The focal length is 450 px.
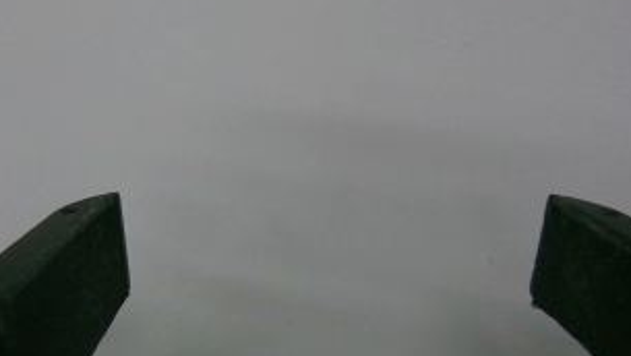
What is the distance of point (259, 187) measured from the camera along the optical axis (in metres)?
0.140

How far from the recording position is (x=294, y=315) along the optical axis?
0.380ft

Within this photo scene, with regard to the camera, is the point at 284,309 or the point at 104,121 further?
the point at 104,121

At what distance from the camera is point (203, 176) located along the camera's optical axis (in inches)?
5.59

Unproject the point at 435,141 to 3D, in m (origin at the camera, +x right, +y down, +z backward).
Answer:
(0.040, -0.012, -0.152)

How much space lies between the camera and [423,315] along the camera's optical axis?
0.116 meters

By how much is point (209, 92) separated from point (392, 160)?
0.072m

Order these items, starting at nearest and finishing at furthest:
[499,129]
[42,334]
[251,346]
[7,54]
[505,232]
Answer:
[42,334]
[251,346]
[505,232]
[499,129]
[7,54]

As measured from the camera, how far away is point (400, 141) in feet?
0.498

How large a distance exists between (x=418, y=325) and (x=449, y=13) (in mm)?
139

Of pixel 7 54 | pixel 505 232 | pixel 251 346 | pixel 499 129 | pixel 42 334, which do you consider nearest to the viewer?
pixel 42 334

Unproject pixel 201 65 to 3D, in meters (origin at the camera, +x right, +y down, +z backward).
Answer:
(-0.045, -0.044, -0.175)

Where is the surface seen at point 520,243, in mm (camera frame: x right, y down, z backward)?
(57, 18, -129)

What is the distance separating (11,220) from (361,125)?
0.116m

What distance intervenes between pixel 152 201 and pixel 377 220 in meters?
0.069

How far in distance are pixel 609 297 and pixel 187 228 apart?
0.335ft

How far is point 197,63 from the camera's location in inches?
6.95

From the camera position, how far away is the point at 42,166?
144mm

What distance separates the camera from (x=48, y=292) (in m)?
0.062

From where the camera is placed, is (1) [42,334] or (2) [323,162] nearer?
(1) [42,334]

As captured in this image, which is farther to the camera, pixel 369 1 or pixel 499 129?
pixel 369 1

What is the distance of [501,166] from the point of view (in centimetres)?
14.5

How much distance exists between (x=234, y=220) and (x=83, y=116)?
74 millimetres
